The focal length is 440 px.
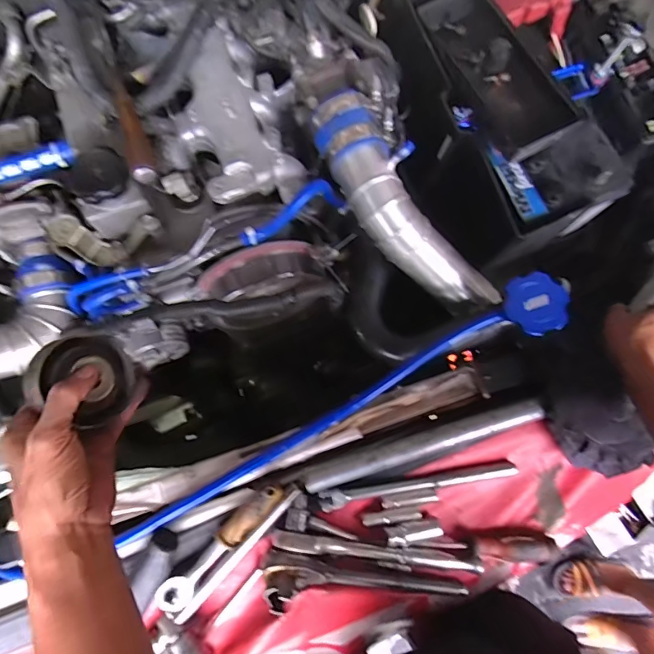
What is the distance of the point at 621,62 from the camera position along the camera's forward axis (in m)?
0.62

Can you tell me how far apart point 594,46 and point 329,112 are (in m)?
0.42

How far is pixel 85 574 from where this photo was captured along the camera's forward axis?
0.31m

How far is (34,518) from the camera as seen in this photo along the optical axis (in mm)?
301

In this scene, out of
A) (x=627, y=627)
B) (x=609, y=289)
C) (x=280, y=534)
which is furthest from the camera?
(x=627, y=627)

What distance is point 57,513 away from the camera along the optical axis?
304 mm

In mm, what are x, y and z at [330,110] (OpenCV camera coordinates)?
(4, -262, 530)

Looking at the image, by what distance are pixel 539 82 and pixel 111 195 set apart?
51.1 centimetres

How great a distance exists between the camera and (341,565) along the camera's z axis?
486mm

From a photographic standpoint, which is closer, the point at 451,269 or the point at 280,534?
the point at 280,534

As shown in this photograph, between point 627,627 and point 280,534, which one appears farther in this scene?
point 627,627

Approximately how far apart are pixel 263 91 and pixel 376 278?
0.901 ft

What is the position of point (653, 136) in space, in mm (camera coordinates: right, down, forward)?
(449, -261, 604)

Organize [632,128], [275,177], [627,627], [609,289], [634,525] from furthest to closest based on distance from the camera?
1. [634,525]
2. [627,627]
3. [609,289]
4. [632,128]
5. [275,177]

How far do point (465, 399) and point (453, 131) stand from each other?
32.7 cm

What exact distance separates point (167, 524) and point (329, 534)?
0.18 m

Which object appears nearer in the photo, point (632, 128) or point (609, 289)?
point (632, 128)

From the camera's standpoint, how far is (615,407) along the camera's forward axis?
51.0 cm

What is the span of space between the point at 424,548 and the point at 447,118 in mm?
513

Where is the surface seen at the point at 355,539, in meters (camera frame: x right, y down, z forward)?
(0.032, 0.241, 0.496)

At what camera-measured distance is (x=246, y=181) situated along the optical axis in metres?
0.50

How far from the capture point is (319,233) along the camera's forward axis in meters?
0.59

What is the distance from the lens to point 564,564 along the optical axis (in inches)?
61.66
